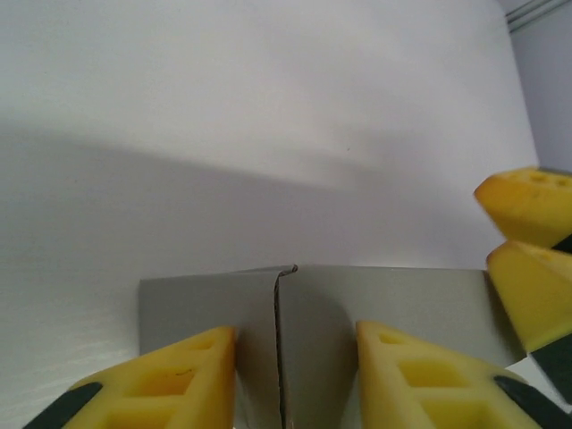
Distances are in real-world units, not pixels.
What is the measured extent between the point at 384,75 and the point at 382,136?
0.068 m

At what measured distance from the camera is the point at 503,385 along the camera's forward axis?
0.060 metres

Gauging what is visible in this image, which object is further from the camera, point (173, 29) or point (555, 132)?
point (555, 132)

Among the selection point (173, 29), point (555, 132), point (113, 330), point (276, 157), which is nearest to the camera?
point (113, 330)

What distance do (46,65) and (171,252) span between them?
95 millimetres

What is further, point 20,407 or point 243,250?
point 243,250

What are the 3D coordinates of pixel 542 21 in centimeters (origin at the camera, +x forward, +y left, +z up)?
(72.5, -54.2, 40.3)

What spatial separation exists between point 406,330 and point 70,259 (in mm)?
129

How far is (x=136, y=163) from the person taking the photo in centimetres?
16.4

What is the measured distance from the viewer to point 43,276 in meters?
0.133

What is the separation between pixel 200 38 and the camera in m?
0.201

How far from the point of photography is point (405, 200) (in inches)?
12.43

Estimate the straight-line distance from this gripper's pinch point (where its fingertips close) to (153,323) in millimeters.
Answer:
72

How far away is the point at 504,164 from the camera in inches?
20.70

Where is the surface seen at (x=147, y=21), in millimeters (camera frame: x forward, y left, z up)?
(181, 70, 101)

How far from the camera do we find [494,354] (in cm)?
13.6

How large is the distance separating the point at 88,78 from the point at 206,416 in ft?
0.504

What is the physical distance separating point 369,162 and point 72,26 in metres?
0.217

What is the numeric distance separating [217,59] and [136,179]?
0.092 m

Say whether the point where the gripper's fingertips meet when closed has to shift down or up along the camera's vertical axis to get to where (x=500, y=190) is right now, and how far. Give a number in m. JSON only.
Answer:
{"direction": "up", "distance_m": 0.044}

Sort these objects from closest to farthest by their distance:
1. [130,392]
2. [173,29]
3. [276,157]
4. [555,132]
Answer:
[130,392] → [173,29] → [276,157] → [555,132]

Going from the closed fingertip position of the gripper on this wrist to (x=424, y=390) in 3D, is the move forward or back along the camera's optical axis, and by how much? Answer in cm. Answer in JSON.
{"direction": "back", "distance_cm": 3.3}

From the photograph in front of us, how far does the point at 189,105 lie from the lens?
188 millimetres

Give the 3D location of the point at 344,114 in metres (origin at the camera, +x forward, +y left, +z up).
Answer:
(0.279, -0.049, 0.079)

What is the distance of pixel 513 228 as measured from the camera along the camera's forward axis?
142 mm

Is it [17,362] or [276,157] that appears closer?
[17,362]

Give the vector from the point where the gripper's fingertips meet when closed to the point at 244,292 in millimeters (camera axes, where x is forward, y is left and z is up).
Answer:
(1, 12, 14)
